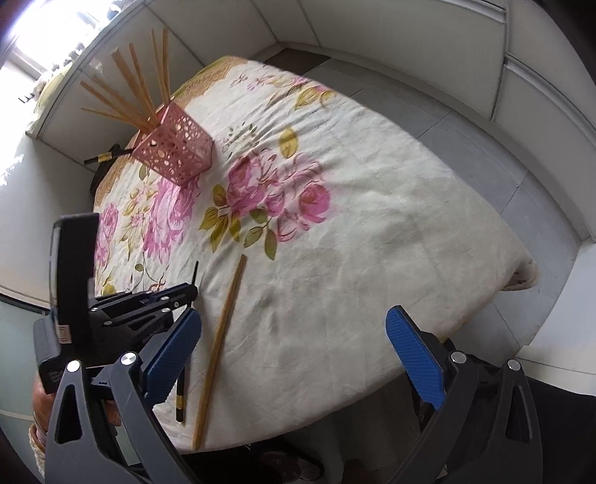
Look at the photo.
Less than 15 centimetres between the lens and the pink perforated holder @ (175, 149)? no
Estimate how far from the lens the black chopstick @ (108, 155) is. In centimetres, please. About 20.1 centimetres from the camera.
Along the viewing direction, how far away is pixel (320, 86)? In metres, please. The depth is 0.260 metres.
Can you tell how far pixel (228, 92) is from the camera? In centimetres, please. 35.9 centimetres, roughly.
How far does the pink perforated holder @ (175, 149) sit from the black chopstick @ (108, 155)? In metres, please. Just about 0.094 metres.
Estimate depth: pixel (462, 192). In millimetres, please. I'd say 151 millimetres.
